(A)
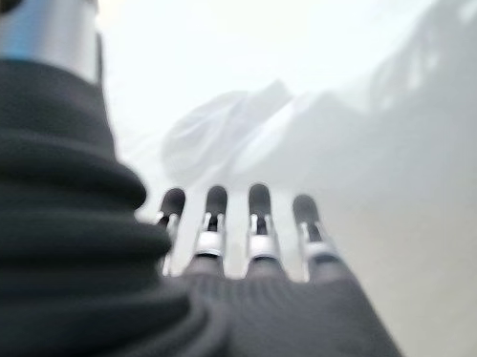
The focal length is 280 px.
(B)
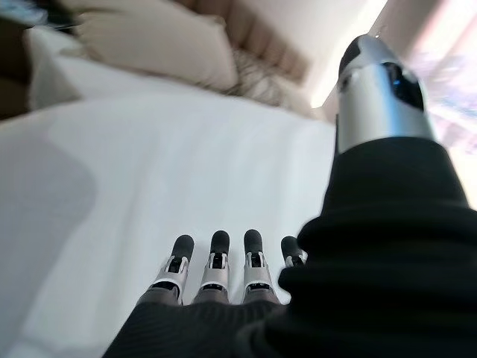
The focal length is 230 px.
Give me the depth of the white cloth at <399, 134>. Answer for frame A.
That's 243mm.
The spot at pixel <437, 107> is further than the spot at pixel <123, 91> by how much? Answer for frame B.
Looks like 1570mm.
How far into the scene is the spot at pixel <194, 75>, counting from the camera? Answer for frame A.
Around 360mm.
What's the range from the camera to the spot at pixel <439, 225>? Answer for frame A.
I'd estimate 217mm.
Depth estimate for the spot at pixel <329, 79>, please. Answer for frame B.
That's 2149mm.
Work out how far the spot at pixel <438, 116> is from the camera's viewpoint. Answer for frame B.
I'd say 2104mm.
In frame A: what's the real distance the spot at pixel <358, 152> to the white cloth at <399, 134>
Close to 35mm.
